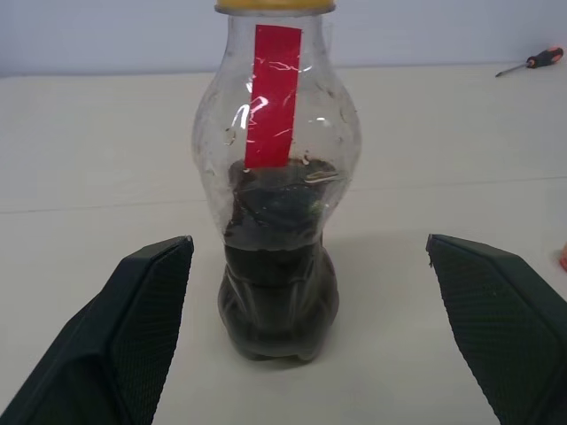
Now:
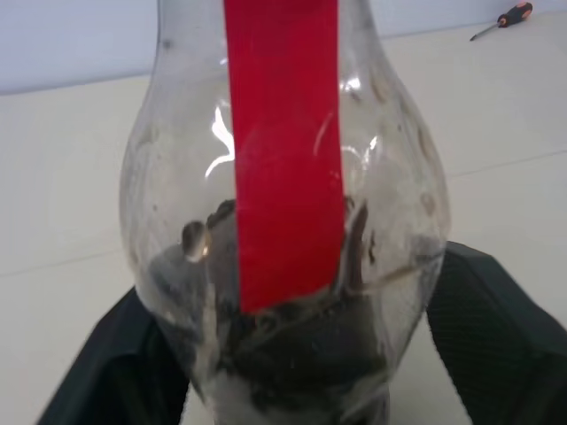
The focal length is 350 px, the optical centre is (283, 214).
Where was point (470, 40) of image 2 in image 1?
[496, 76]
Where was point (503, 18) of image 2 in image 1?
[532, 59]
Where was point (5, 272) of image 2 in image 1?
[81, 204]
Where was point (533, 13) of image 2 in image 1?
[563, 58]
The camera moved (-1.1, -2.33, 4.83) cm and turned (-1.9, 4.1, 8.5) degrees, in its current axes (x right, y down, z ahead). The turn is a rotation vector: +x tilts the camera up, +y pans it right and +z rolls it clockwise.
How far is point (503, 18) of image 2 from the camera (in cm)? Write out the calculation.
Match in image 1: (532, 59)
Lens distortion: too large to triangulate
Depth ≈ 47.7 cm
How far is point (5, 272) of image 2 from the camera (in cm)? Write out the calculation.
Match in image 1: (81, 204)
Lens distortion: small
With the camera's turn undone = (81, 204) rotated by (1.9, -4.1, -8.5) degrees = (46, 225)
Parallax in y = 225 − 272 = -47 px
Pixels from centre = 225 − 214 = 11 px
Depth = (focal length × move down − pixels from centre × move ahead) / parallax = (350 × (-2.33) − 11 × 4.83) / (-47) = (-815.5 − 53.13) / (-47) = -868.63 / (-47) = 18.5 cm
